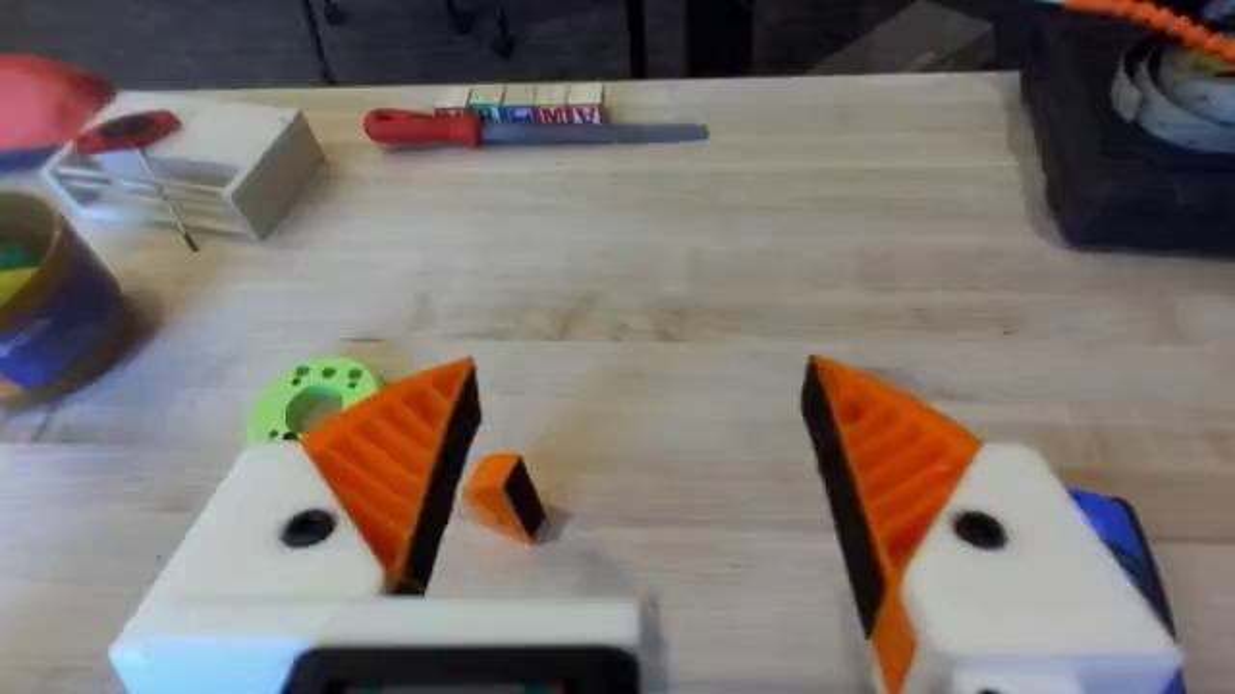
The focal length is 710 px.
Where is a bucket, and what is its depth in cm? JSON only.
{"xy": [66, 320], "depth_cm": 47.2}
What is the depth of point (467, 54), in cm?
234.8
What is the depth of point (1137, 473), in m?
0.421
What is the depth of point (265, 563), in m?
0.142
